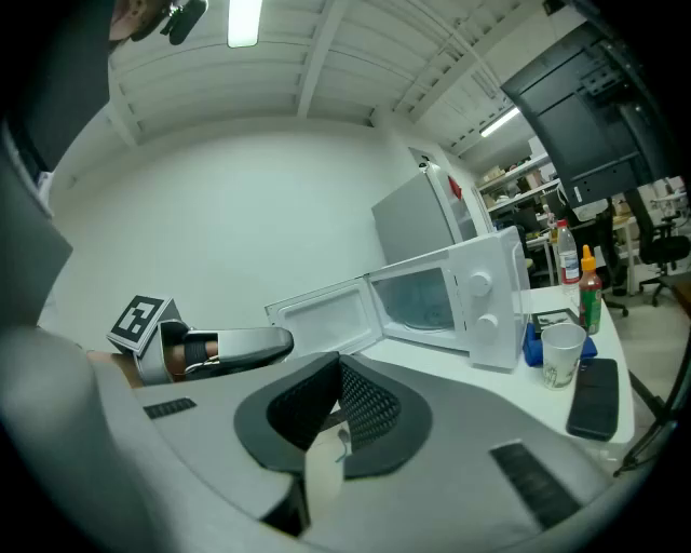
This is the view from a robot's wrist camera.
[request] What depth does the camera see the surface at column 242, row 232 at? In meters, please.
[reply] 0.919 meters
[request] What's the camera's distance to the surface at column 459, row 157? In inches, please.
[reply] 102.4 inches
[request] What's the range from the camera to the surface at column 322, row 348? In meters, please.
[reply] 0.502 meters
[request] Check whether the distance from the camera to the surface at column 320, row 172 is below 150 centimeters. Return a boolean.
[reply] true
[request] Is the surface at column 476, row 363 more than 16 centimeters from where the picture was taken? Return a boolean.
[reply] true
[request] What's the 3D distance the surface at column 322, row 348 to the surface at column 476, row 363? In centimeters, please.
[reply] 43.2 centimeters
